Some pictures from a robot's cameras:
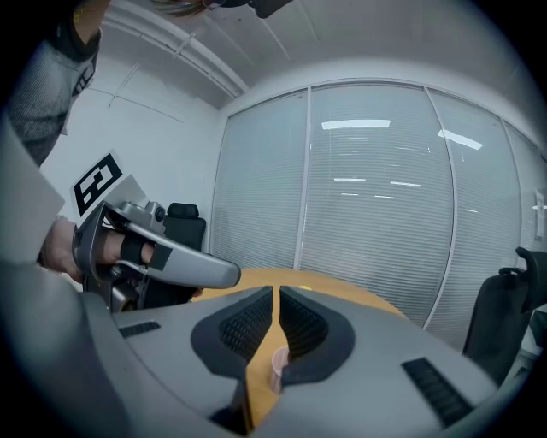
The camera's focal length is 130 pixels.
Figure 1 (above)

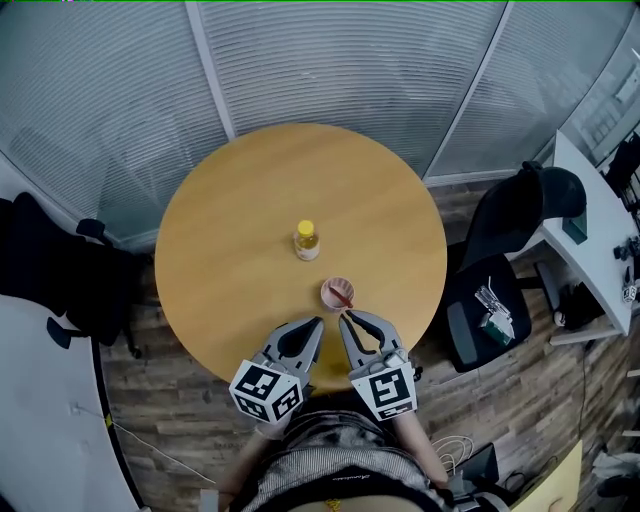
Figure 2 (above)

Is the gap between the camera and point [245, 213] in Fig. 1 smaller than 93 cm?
no
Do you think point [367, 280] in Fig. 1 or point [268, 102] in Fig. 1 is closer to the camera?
point [367, 280] in Fig. 1
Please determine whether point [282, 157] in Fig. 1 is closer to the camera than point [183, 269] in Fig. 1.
no
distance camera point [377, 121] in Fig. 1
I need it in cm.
66.9 cm
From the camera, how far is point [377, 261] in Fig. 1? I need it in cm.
69.5 cm
